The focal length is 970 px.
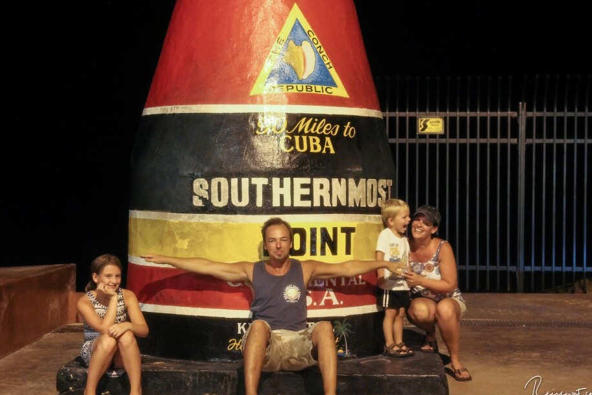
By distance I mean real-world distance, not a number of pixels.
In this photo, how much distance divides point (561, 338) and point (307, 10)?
3.45 m

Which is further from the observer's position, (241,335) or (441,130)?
(441,130)

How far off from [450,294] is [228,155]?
1.73m

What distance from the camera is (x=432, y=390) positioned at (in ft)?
18.1

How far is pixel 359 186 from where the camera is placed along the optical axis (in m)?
6.02

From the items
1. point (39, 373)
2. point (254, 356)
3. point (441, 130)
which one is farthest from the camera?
point (441, 130)

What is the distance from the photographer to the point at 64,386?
5553 mm

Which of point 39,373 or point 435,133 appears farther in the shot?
point 435,133

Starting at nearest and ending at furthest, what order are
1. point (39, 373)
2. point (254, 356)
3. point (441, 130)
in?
point (254, 356) < point (39, 373) < point (441, 130)

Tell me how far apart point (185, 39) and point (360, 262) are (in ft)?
5.95

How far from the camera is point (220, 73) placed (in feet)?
19.5

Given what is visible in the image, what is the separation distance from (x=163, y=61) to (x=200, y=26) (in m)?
0.37

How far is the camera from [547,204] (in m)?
14.9

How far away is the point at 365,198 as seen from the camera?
19.9ft

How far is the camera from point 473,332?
7955 millimetres

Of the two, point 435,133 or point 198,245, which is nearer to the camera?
point 198,245

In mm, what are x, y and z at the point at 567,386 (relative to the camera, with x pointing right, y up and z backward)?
(1661, -1158, -5944)

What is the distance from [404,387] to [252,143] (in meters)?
1.69

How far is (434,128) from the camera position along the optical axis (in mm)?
10618

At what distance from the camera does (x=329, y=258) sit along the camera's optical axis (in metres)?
5.88

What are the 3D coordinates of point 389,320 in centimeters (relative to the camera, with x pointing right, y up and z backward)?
(59, -78, -615)

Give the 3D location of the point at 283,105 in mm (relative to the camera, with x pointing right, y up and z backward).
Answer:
(-77, 559, -5868)

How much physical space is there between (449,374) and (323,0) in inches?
99.8
